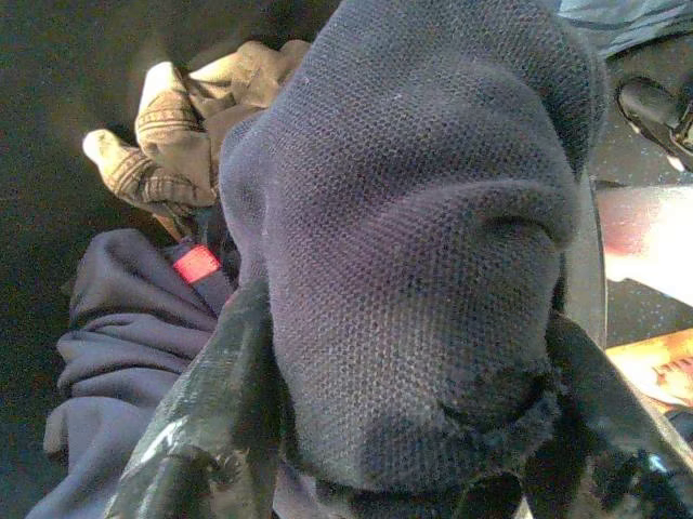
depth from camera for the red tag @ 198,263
Around 21.7 cm
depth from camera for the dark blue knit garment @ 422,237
Around 5.8 cm
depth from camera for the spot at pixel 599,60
Around 7.4 cm
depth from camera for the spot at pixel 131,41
Around 22.5 cm
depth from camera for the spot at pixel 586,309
Around 9.3 cm
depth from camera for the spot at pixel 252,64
Around 23.6 cm
